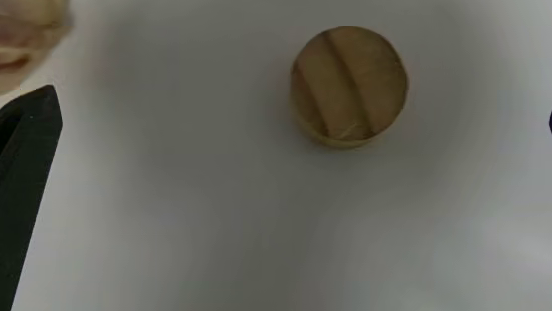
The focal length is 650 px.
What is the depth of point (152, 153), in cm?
20.1
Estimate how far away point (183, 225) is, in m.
0.199
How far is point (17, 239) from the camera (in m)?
0.099
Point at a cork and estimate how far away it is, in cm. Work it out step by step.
Pixel: (346, 71)
Endpoints: (297, 120), (395, 51)
Size in pixels = sqrt((395 - 297)^2 + (120 - 51)^2) = 120 px
True size ≈ 3.3 cm
Depth = focal length * true size / size in pixels = 650 * 3.3 / 120 = 17.9 cm
